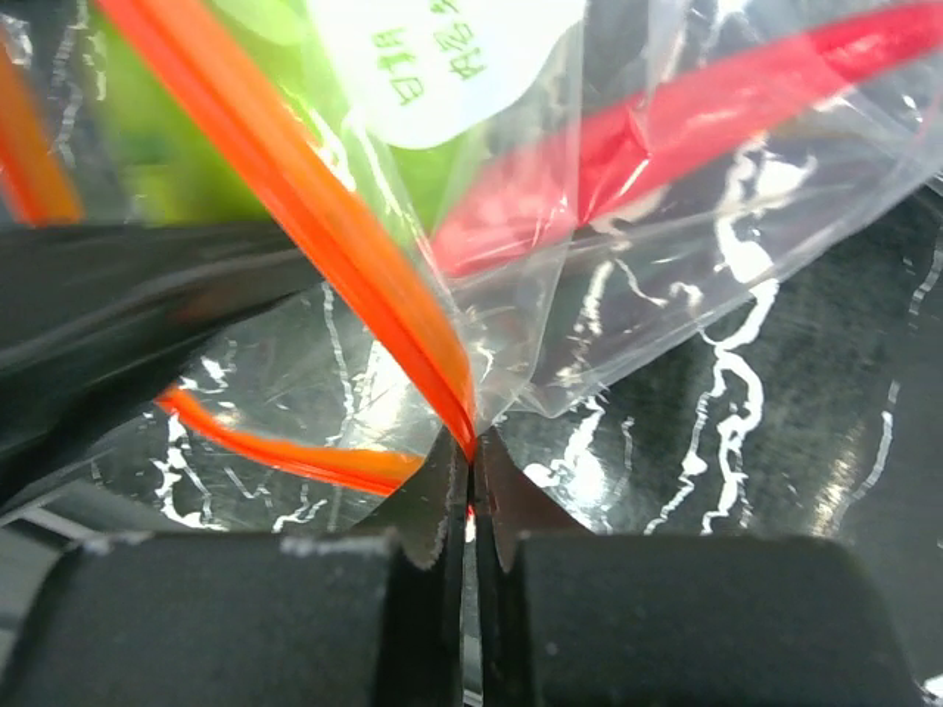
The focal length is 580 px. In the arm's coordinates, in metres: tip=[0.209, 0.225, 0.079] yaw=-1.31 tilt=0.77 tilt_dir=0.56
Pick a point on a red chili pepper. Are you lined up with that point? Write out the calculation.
Red chili pepper: pixel (525, 205)
Spot straight below the gripper: (521, 388)
Error right in the picture ≈ 0.003 m
Error up in the picture ≈ 0.064 m
Picture right, in the arm's axes = (cos(yaw), sin(yaw)) = (cos(-1.31), sin(-1.31)) = (0.258, -0.966)
Picture up, in the arm's axes = (-sin(yaw), cos(yaw)) = (0.966, 0.258)
Move = error right × picture right + error up × picture up = 0.003 × (0.258, -0.966) + 0.064 × (0.966, 0.258) = (0.063, 0.014) m
New position = tip + move = (0.209, 0.225) + (0.063, 0.014) = (0.272, 0.239) m
Length of the move = √(0.063² + 0.014²) = 0.065 m
Lined up (within 0.02 m)? 0.065 ≥ 0.02, so no
